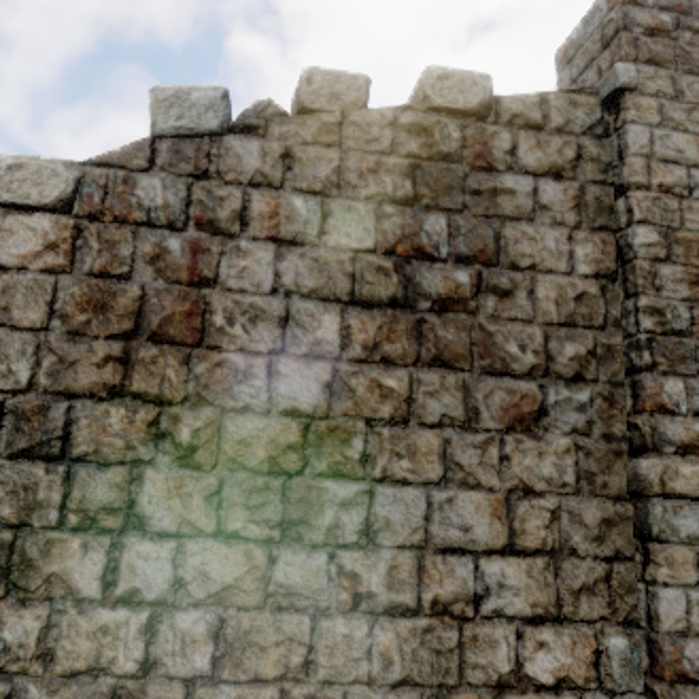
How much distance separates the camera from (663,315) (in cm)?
597

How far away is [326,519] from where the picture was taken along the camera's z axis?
5344 mm

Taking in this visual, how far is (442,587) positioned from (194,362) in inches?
102

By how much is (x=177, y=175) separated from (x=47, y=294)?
1432 millimetres

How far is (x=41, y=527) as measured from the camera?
4.89m

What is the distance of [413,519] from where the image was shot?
5485mm

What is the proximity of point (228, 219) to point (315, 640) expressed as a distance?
332 centimetres

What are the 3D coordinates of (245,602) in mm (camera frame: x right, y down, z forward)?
(-770, 1819, 5116)

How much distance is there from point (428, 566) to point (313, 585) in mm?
902

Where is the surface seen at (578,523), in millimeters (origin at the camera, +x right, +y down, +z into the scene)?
(1854, 1386, 5765)

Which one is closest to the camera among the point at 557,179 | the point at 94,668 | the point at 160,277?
the point at 94,668

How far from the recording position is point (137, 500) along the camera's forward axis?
16.6 feet

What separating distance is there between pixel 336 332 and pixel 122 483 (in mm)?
2019

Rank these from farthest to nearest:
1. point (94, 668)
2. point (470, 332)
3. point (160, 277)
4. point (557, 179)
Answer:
point (557, 179), point (470, 332), point (160, 277), point (94, 668)

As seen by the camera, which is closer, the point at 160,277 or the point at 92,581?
the point at 92,581

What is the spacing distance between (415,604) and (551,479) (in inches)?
59.3

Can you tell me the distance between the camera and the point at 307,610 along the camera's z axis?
5.20m

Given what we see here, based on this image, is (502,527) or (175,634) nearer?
(175,634)

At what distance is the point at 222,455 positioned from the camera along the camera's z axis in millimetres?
5261

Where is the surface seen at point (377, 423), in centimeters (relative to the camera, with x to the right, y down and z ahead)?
(21, 57, 556)

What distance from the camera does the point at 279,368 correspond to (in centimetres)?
547

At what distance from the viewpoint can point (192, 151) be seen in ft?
18.5

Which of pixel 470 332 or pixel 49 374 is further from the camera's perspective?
pixel 470 332
